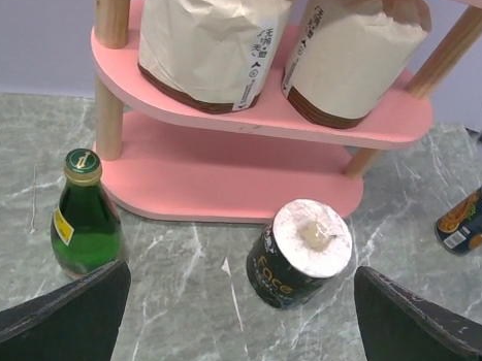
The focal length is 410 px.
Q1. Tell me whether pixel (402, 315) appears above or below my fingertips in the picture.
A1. Below.

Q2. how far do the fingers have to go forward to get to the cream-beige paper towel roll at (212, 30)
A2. 0.219 metres.

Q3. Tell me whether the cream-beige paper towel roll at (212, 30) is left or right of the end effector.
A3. Left.

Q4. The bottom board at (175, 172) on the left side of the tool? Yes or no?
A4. Yes.

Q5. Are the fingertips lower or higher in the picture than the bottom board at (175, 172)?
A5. Lower.

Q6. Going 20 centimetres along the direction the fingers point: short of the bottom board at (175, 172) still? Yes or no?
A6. Yes.

